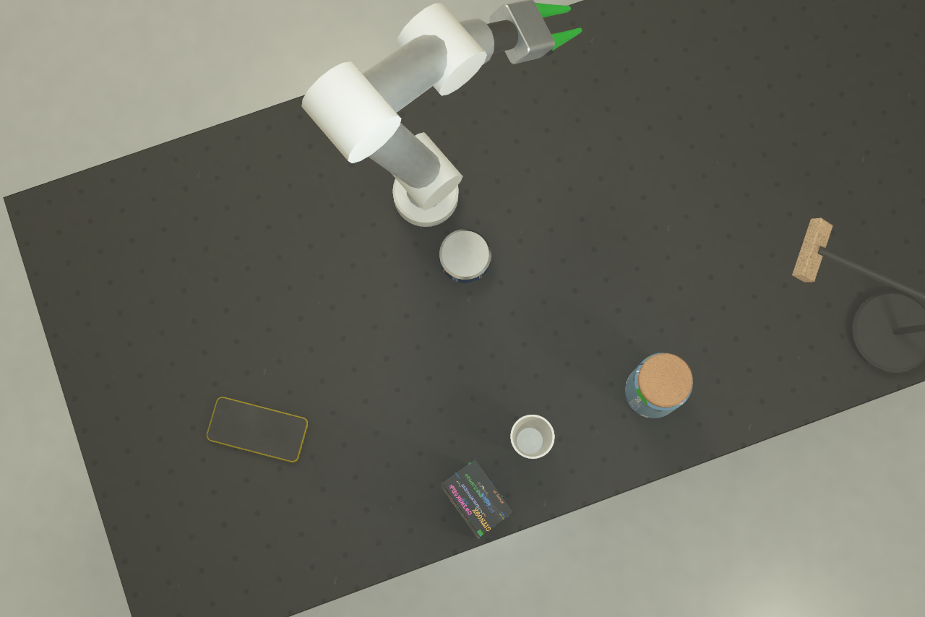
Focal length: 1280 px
The scene depth at the point at (903, 295) is 2.1 m.
The camera's distance to the point at (459, 551) comes out to 2.0 m.
The camera sees the jar at (659, 385) at a depth of 1.9 m.
The camera's distance to the phone at (257, 429) comes out to 2.0 m.
Seen from the camera, the box at (476, 498) lies at a depth of 1.9 m.
The scene depth at the point at (402, 184) is 2.0 m.
